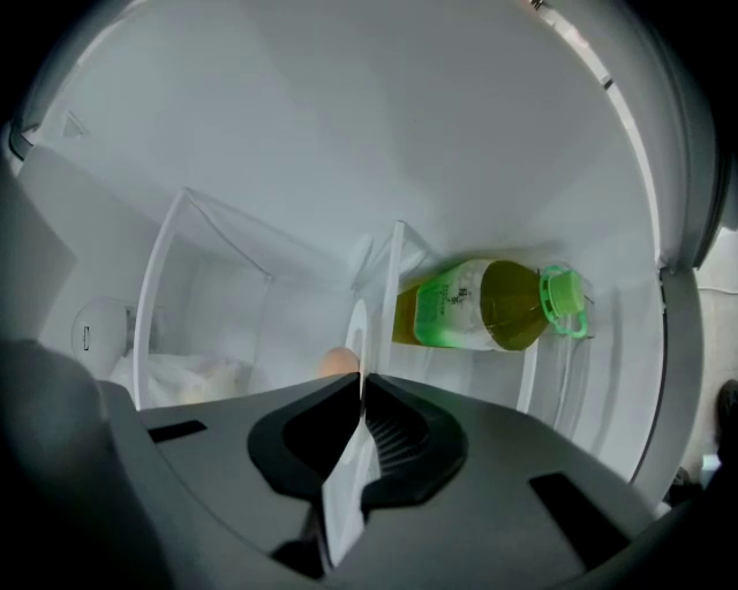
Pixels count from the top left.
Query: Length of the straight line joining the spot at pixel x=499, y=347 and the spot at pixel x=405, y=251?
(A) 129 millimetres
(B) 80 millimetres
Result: (A)
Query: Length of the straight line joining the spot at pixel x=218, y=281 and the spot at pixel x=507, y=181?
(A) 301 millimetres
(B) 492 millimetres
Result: (B)
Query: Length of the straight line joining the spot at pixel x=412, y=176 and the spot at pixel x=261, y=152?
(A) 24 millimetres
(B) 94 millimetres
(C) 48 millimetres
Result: (B)
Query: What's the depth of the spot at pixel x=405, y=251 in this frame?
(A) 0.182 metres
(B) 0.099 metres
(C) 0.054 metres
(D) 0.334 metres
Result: (A)
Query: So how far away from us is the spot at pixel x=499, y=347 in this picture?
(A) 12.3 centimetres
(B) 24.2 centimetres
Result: (A)
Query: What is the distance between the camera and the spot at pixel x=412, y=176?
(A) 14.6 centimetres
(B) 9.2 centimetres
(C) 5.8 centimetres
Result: (B)
